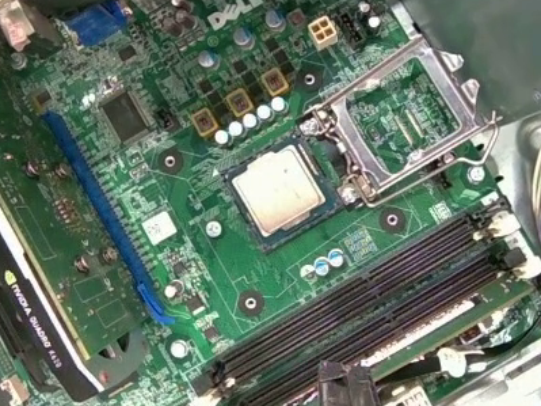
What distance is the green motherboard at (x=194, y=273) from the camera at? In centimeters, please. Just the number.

25.3

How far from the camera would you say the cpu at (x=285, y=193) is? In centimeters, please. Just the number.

24.2

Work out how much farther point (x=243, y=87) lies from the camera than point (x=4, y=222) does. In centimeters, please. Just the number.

6.1

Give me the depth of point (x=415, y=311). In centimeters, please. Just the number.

23.6

